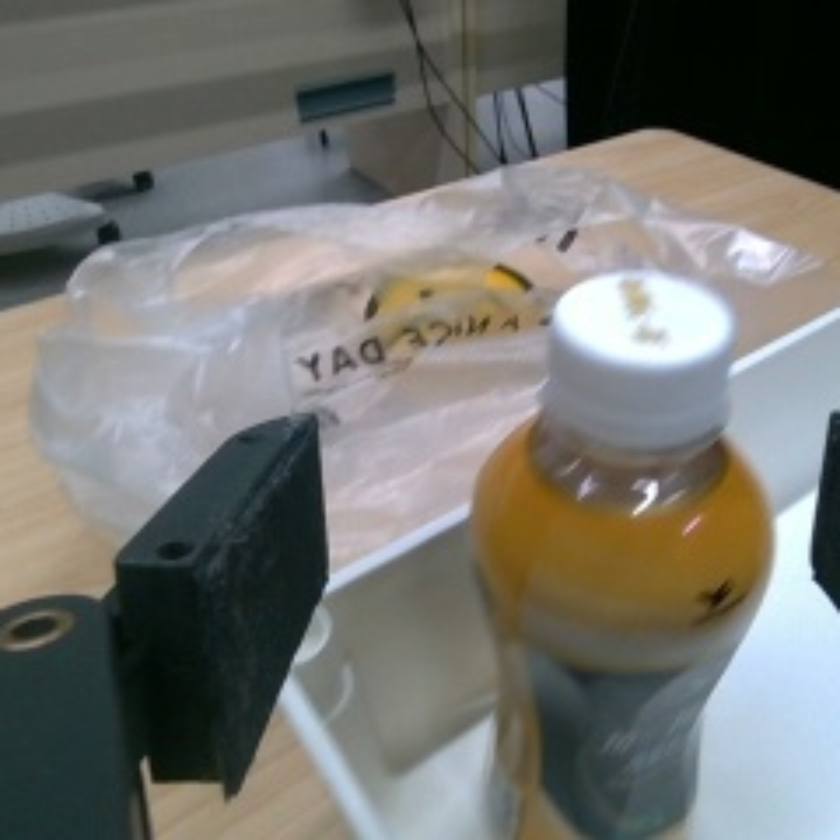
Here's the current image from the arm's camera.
Sliding the bottle over to the white cap at <642, 323> would move it in the image in this vertical direction: up.
Centring the bottle horizontally in the photo means moving it to the left.
